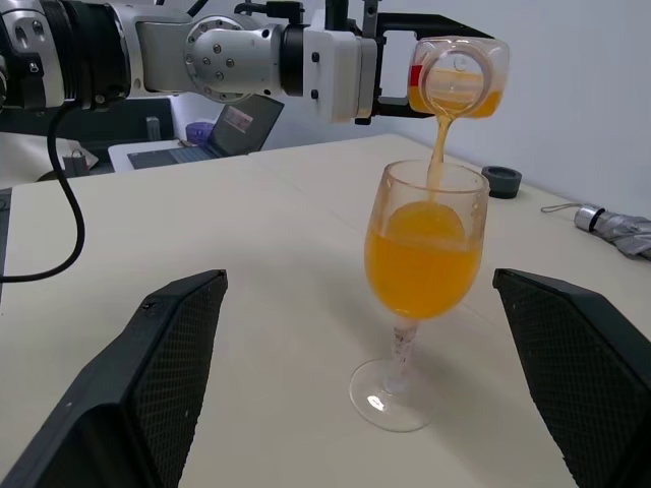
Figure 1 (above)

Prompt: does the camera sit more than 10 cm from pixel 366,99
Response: yes

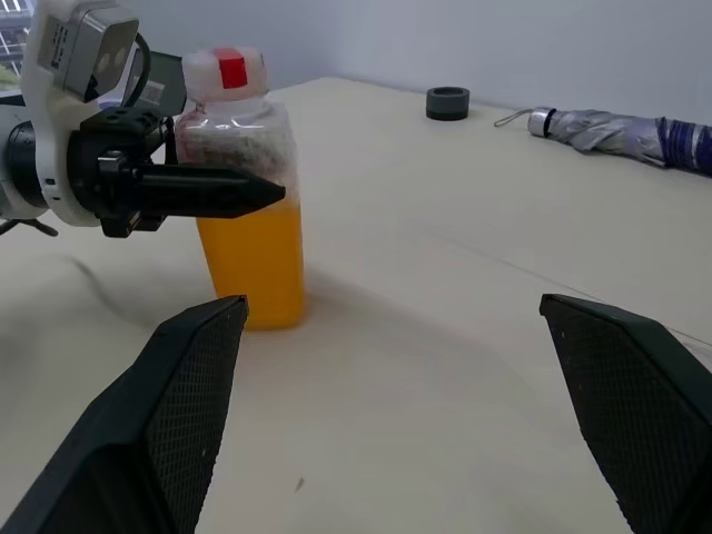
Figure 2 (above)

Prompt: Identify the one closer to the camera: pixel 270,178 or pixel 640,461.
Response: pixel 640,461

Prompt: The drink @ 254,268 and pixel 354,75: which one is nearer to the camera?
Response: the drink @ 254,268

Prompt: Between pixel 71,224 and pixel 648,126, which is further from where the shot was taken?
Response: pixel 648,126

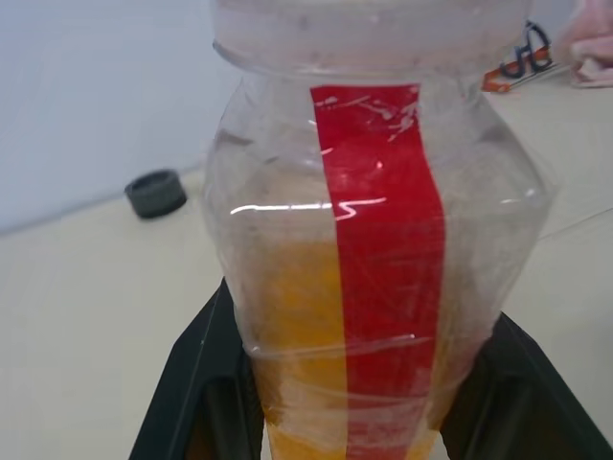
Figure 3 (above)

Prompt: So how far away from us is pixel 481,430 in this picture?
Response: roughly 6.5 cm

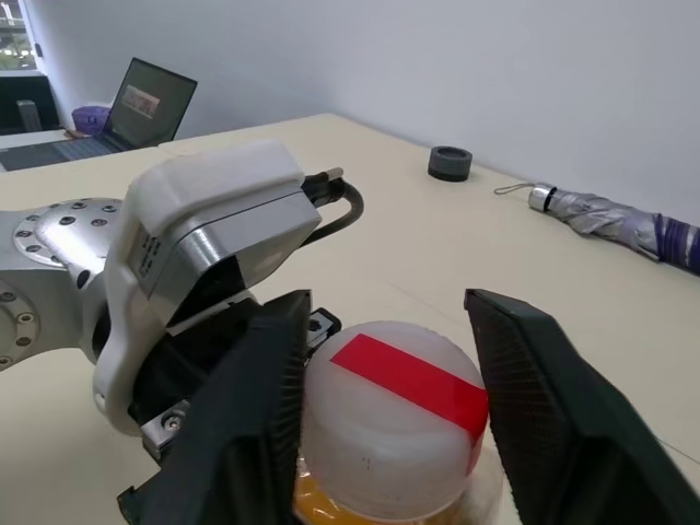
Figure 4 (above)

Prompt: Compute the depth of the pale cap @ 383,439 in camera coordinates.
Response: roughly 8.1 cm

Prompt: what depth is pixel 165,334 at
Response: roughly 14.6 cm

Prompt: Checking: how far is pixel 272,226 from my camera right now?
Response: roughly 11.6 cm

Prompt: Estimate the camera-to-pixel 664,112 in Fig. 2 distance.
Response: roughly 54.7 cm

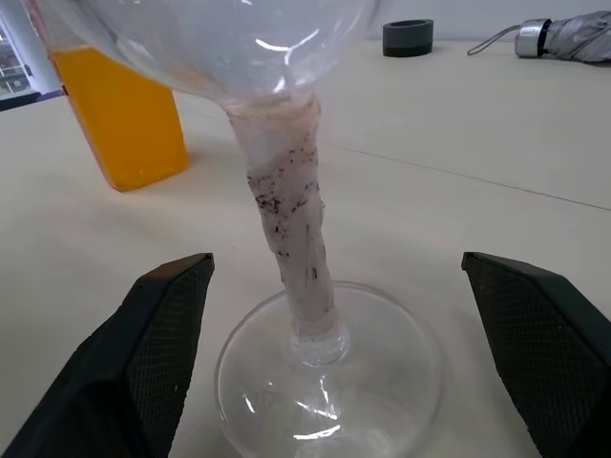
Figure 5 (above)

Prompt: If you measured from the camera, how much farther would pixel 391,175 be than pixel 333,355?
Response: roughly 10.3 cm

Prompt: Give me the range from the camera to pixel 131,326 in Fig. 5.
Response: roughly 6.3 cm

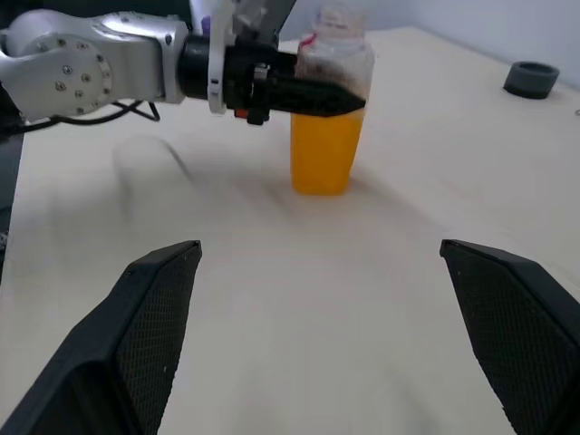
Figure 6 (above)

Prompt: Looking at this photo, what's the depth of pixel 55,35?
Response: roughly 24.2 cm

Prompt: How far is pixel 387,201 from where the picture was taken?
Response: roughly 34.3 cm

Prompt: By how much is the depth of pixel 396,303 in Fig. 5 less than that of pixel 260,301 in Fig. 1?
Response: 26.0 cm

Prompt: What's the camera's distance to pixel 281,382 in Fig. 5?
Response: roughly 11.5 cm

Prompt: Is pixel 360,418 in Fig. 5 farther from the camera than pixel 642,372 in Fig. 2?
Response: yes

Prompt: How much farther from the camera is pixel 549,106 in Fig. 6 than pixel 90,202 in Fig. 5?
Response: 26.3 cm

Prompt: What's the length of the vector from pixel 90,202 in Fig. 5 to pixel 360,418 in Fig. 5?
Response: roughly 22.8 cm

